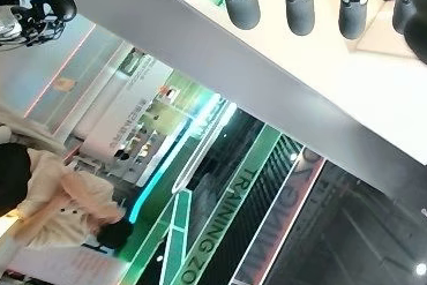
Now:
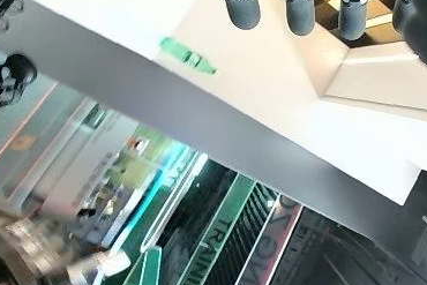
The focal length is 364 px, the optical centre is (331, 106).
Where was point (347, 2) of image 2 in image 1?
on the gripper
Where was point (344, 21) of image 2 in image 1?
on the gripper
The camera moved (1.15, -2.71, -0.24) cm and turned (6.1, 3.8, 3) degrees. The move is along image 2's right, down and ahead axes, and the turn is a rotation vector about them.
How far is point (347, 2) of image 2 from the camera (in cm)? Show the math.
In image 1: it moves with the camera, so can't triangulate
Estimated depth ≈ 18.5 cm
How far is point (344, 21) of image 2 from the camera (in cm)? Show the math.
In image 1: it moves with the camera, so can't triangulate
Estimated depth ≈ 20.1 cm
